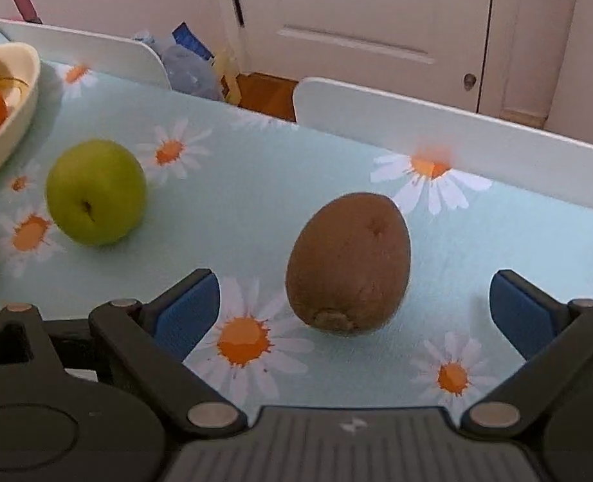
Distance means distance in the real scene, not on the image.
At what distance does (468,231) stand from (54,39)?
349 millimetres

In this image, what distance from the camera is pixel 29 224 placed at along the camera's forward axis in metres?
0.264

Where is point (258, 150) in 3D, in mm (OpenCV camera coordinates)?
(-22, -51, 267)

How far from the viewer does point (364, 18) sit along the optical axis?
3.811ft

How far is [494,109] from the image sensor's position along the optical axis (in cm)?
118.6

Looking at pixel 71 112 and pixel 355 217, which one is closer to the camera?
pixel 355 217

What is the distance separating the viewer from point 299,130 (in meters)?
0.269

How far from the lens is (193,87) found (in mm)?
947

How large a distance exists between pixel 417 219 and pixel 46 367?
187mm

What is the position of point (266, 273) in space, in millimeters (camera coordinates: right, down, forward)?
(-14, 15, 224)

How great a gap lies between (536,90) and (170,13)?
39.98 inches

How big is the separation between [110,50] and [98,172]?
5.89 inches

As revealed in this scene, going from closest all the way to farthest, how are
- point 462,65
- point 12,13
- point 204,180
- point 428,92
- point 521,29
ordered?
1. point 204,180
2. point 12,13
3. point 521,29
4. point 462,65
5. point 428,92

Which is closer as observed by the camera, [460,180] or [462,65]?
[460,180]

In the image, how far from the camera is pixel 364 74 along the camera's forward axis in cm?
132.1

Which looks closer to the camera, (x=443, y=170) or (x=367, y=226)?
(x=367, y=226)

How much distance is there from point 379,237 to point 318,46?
4.152 ft

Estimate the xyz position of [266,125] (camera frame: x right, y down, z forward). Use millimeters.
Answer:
(-18, -67, 276)

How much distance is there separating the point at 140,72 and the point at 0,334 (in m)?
0.273

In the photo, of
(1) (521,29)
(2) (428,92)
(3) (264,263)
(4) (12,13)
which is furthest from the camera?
(2) (428,92)

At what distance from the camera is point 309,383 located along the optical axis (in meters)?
0.191

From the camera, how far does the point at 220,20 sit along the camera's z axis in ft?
4.557

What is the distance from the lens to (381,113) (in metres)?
0.236
